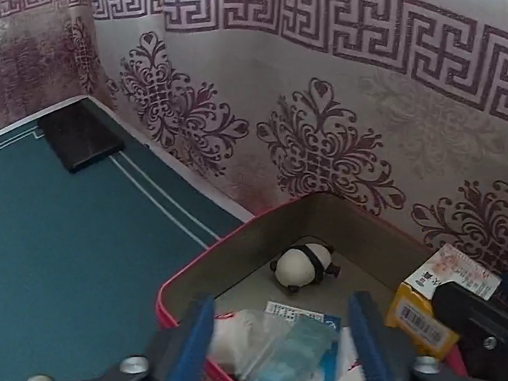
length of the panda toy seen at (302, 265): 5 cm
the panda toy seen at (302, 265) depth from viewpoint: 26 cm
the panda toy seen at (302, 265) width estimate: 3 cm
